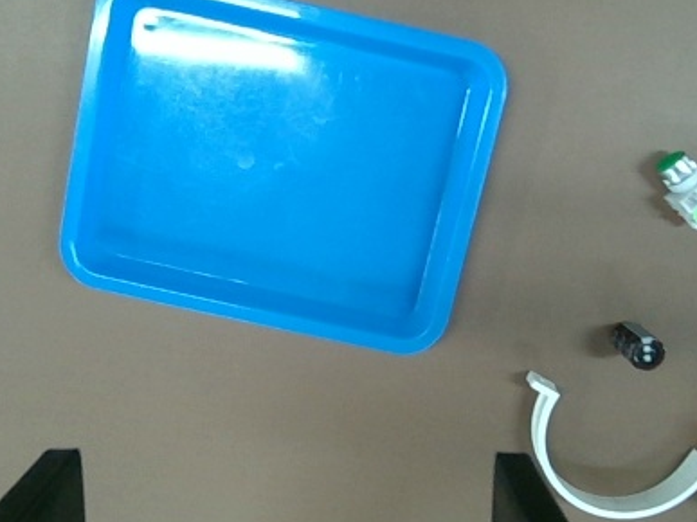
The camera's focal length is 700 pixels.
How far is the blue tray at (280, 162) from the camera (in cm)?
57.1
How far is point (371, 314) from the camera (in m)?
0.61
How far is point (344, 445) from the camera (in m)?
0.64
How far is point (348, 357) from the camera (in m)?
0.63
